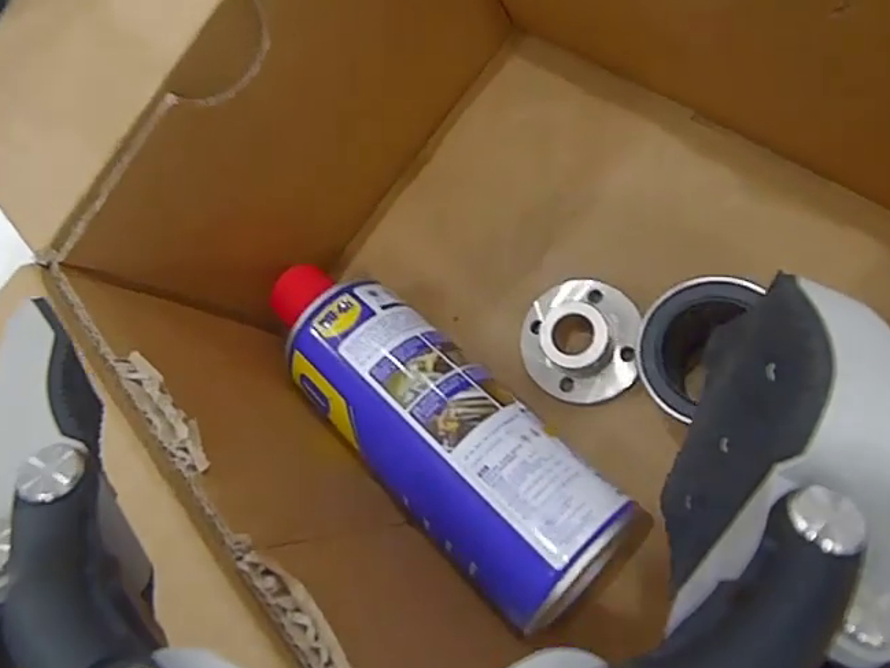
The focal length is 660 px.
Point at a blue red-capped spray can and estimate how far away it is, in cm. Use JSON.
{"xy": [453, 450], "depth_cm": 25.0}
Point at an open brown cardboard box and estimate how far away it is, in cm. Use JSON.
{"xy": [782, 25], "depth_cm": 20.0}
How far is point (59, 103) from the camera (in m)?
0.271
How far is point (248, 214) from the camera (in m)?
0.310
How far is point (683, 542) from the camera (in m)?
0.087
